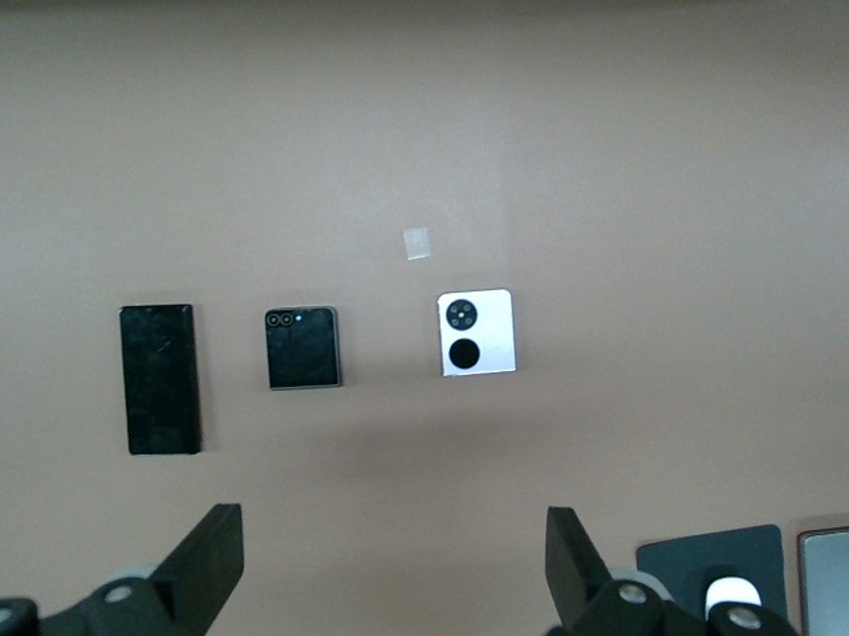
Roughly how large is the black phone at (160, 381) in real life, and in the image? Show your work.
Actual size: about 15.5 cm
Edges: (155, 305), (166, 453)
Size in the image = sqrt((166 - 155)^2 + (453 - 305)^2) = 148 px
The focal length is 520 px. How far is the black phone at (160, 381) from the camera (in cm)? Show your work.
Depth = focal length * actual size / size in the image = 520 * 15.5 / 148 = 54.5 cm
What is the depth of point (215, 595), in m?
0.133
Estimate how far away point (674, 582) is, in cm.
55.3
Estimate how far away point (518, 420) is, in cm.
54.2
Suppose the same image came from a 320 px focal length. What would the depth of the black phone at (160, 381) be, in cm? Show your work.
Depth = focal length * actual size / size in the image = 320 * 15.5 / 148 = 33.5 cm
